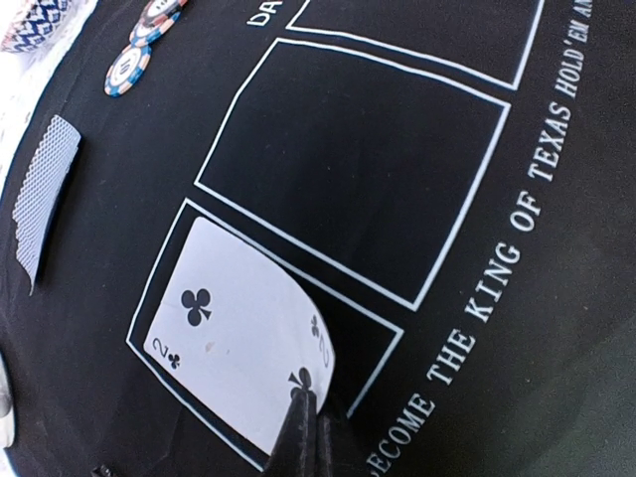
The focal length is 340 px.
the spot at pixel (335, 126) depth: 0.109 m
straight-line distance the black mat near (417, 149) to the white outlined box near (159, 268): 0.107 m
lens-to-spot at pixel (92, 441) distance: 0.132 m
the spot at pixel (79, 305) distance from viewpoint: 0.147 m
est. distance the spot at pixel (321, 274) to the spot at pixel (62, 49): 0.351 m
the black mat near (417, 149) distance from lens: 0.098 m
